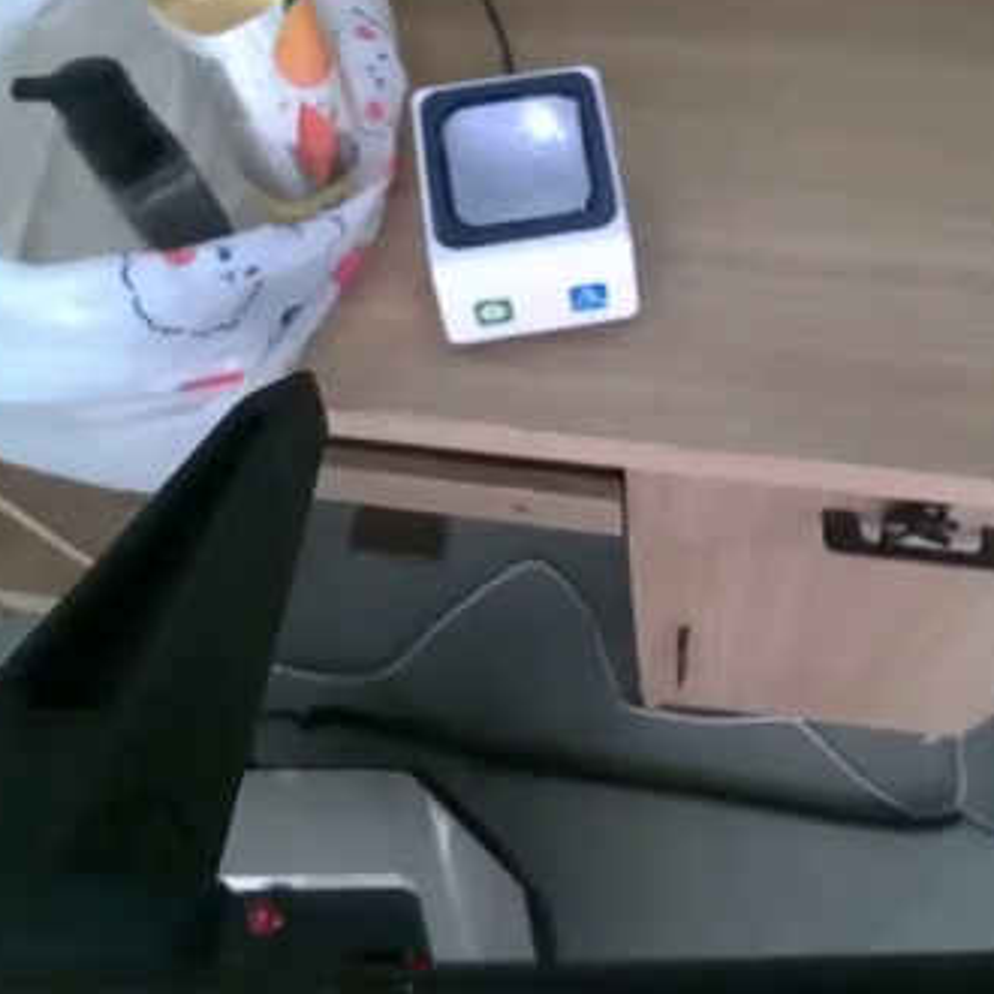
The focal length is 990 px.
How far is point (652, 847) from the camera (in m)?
1.061
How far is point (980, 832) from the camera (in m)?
1.076
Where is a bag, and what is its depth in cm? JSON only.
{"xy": [82, 344], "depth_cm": 39.8}
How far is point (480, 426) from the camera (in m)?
0.447
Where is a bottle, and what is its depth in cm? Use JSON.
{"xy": [152, 179], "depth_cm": 42.0}
